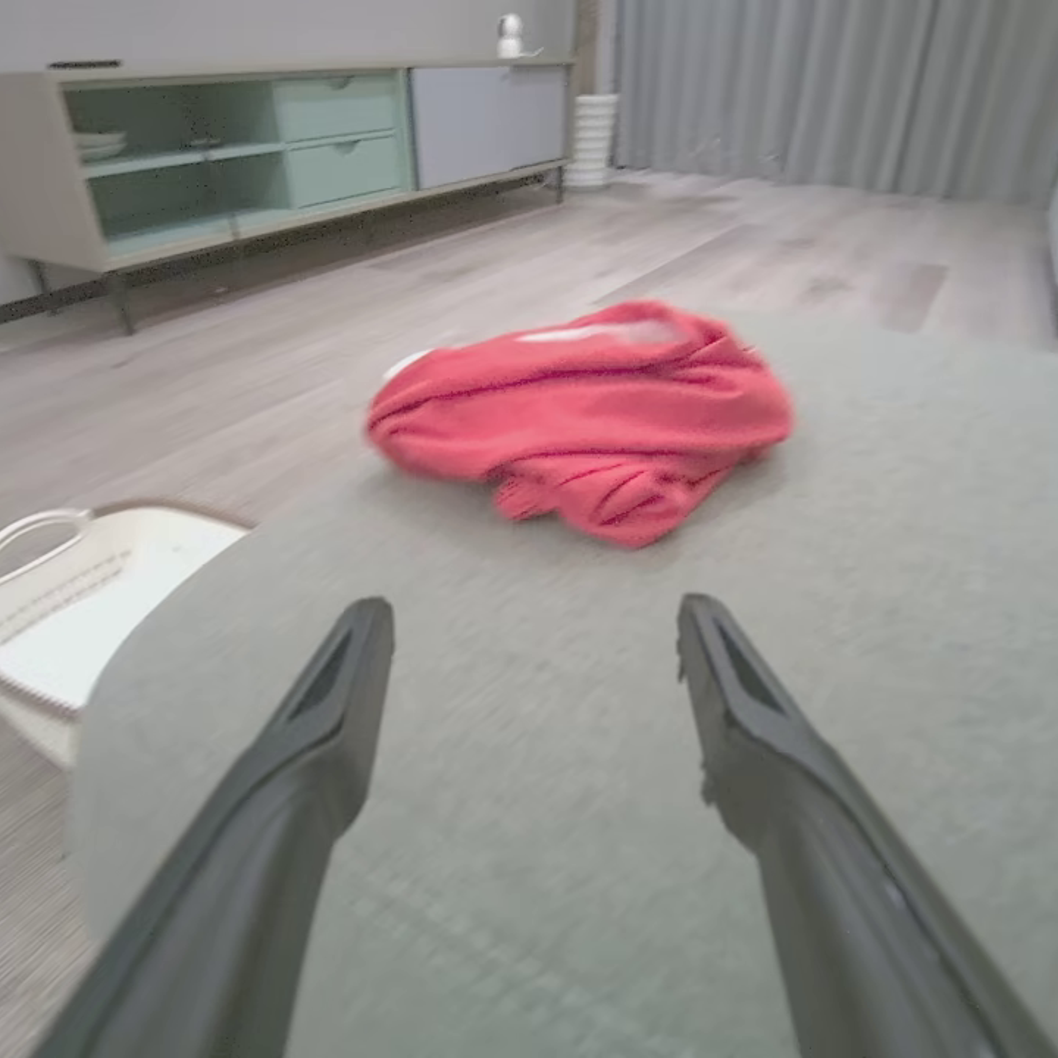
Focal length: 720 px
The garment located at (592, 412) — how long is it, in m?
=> 0.143 m
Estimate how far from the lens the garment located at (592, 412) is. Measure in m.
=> 0.264 m
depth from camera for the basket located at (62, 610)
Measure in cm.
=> 67.9 cm
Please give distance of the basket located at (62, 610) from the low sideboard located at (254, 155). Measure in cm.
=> 142.5 cm
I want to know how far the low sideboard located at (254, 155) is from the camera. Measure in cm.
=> 166.8 cm
